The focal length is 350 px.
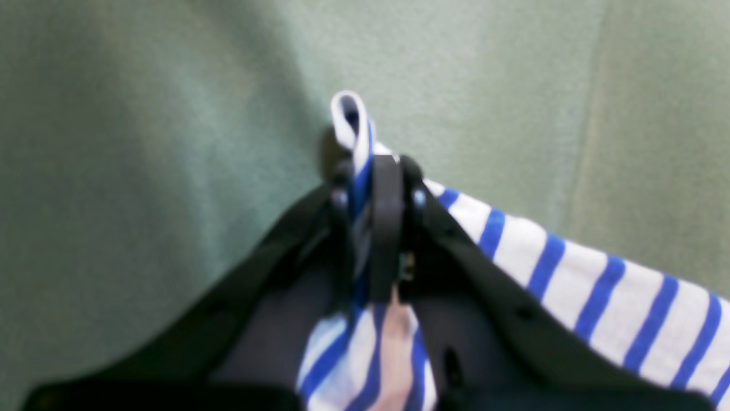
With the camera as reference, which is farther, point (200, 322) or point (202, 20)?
point (202, 20)

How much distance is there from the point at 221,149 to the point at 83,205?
0.159 ft

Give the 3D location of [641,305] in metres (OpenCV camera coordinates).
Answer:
(0.098, 0.035, 0.122)

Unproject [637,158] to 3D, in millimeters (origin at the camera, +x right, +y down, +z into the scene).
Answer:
(100, -17, 126)

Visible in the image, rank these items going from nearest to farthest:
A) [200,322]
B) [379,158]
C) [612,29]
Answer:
[200,322] < [379,158] < [612,29]

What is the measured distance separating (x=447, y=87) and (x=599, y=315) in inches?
3.80

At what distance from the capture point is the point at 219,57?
0.407ft

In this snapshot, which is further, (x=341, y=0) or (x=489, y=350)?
(x=341, y=0)

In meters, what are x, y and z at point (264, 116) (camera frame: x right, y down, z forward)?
(-0.035, -0.031, 0.122)

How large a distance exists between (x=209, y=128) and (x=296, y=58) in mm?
39

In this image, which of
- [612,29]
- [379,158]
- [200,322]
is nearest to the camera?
[200,322]

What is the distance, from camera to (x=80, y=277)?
0.113m

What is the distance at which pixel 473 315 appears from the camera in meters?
0.068

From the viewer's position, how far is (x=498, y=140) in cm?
12.4

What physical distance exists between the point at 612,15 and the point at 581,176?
0.221ft

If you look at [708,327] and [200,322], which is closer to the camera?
[200,322]

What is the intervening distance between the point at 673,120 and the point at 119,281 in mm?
204

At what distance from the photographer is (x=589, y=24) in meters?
0.132

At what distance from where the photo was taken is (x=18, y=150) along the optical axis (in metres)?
0.117

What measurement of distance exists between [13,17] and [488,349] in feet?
0.610

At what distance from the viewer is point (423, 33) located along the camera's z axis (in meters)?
0.129

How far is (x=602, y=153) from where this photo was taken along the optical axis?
0.125m

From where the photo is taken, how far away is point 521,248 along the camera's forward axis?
0.395 ft
